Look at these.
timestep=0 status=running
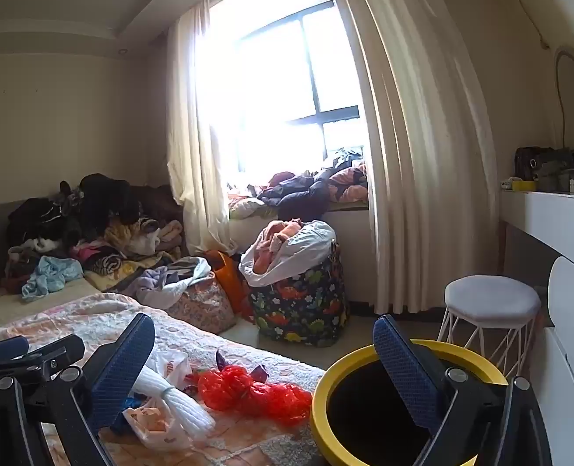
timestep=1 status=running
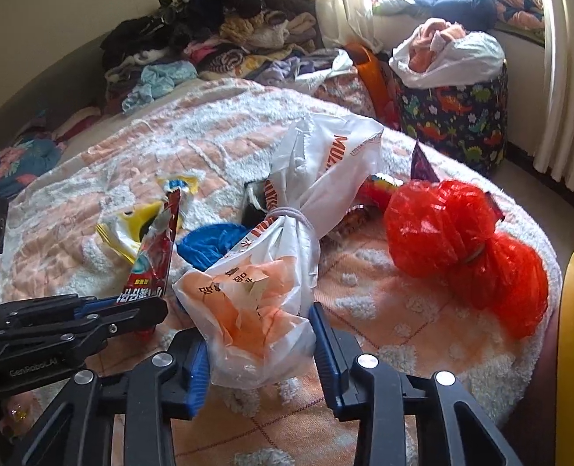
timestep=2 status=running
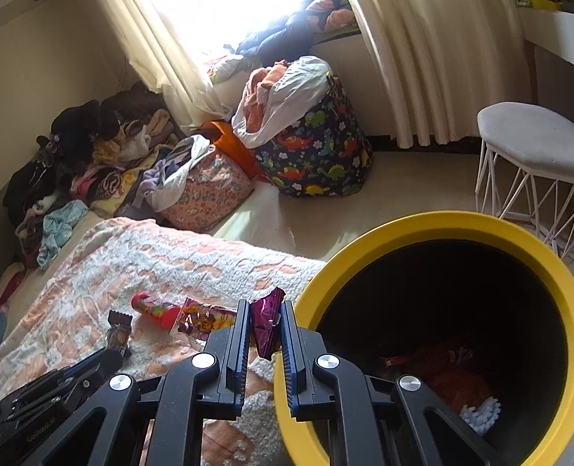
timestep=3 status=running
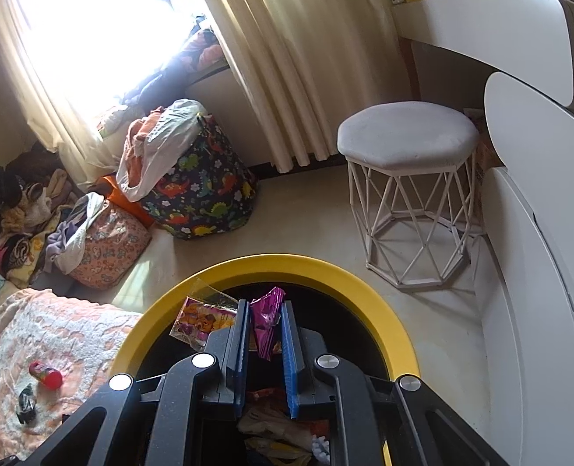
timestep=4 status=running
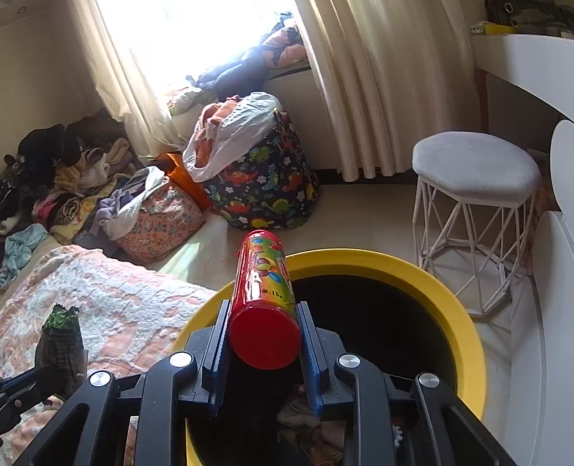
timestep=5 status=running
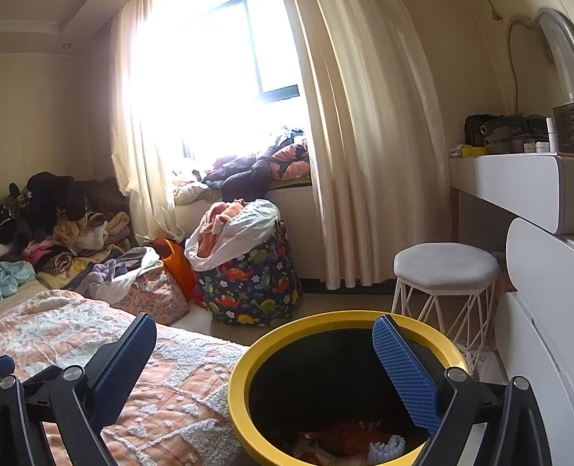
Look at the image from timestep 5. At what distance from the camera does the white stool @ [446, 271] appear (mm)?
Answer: 644
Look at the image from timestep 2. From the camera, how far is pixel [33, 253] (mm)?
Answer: 1020
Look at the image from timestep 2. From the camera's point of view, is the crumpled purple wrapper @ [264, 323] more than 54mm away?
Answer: Yes.
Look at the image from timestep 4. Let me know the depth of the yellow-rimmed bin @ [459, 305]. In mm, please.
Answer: 184
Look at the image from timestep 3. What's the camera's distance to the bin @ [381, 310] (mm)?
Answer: 183
